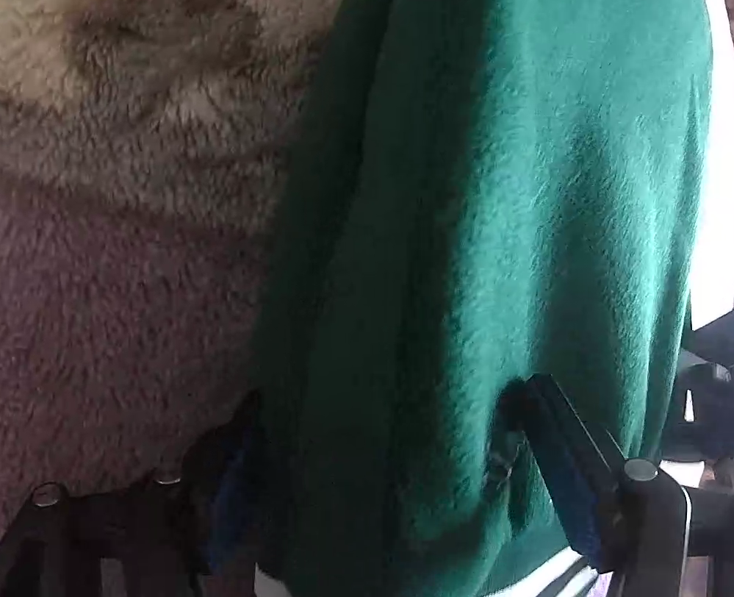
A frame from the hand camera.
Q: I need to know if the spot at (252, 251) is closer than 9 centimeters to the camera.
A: No.
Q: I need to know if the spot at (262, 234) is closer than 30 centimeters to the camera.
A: Yes.
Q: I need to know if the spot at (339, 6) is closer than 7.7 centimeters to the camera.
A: No.
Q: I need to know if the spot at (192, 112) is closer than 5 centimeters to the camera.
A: No.
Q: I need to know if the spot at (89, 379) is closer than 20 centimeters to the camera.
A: Yes.
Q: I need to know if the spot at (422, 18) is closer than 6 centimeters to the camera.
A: No.
